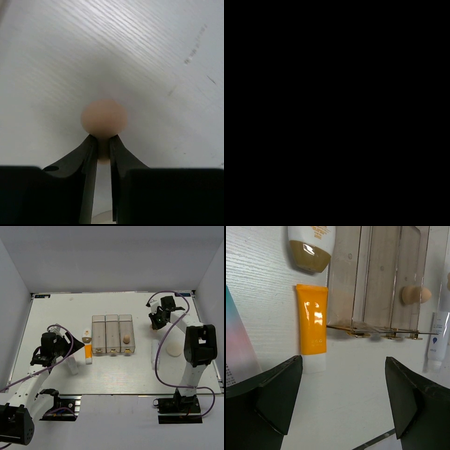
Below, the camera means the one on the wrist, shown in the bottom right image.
To be level with the box at pixel (376, 282), the gripper must still advance two hundred seven millimetres.
Compared with the fingertips, the orange tube at pixel (311, 324) sits off to the side by forty-three millimetres left.
To center on the box at pixel (376, 282), the arm must translate right.
Depth-wise, along the approach, the orange tube at pixel (311, 324) lies in front of the fingers by eighty-three millimetres.
